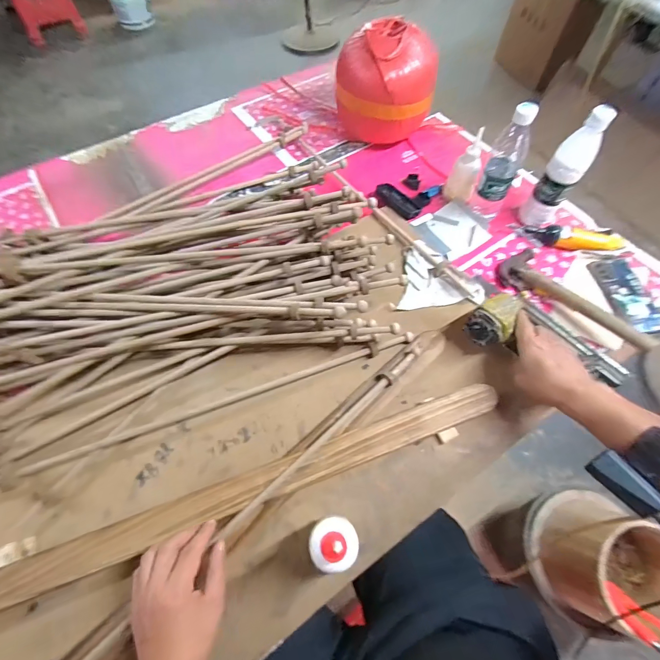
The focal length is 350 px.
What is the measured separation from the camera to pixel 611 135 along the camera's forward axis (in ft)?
6.573

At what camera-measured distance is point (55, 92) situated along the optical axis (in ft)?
6.273

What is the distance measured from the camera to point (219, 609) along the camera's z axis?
396mm

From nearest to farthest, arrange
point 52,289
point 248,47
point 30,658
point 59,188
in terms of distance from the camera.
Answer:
point 30,658 < point 52,289 < point 59,188 < point 248,47

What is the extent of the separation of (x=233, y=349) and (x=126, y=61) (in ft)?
7.732

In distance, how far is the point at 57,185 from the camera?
0.791 metres

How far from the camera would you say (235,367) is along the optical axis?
0.586m

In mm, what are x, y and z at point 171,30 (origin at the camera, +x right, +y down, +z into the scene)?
(-926, -1750, 2069)

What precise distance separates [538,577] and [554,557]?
8.3 cm

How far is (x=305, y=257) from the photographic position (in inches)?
24.72

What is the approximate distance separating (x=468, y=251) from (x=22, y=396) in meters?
0.782

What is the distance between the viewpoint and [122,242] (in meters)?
0.621

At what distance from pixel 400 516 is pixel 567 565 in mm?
475

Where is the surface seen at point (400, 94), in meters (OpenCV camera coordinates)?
(0.144, -0.483, 0.725)

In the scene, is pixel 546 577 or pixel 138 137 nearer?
pixel 546 577

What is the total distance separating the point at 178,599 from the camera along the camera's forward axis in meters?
0.362

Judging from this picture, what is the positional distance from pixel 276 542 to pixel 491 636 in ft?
0.947

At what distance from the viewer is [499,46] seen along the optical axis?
1952 millimetres

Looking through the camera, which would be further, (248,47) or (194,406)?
(248,47)

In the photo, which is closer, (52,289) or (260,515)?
(260,515)

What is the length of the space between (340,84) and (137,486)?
2.822ft

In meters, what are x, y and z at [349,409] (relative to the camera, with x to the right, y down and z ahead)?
(0.031, 0.123, 0.550)

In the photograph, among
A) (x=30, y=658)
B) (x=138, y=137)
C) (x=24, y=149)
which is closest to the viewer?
(x=30, y=658)
